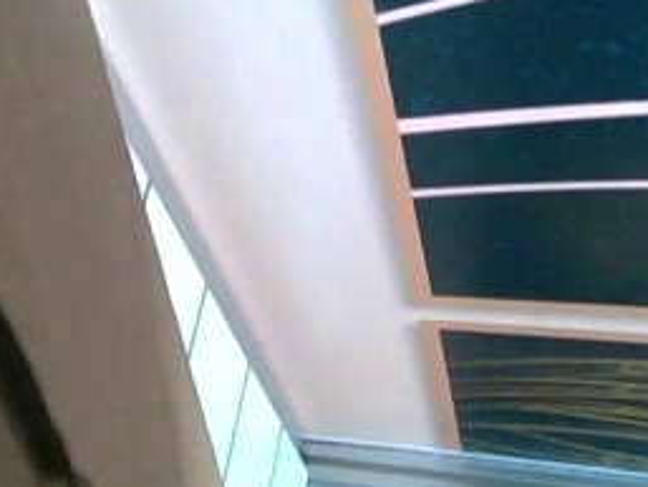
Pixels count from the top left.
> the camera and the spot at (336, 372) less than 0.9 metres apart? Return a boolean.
true
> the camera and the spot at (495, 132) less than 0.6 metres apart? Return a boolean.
true
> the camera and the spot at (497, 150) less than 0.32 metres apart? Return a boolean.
false
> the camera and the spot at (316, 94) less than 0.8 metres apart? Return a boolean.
true
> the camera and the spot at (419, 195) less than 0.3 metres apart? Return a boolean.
false
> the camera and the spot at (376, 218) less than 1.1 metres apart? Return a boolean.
true
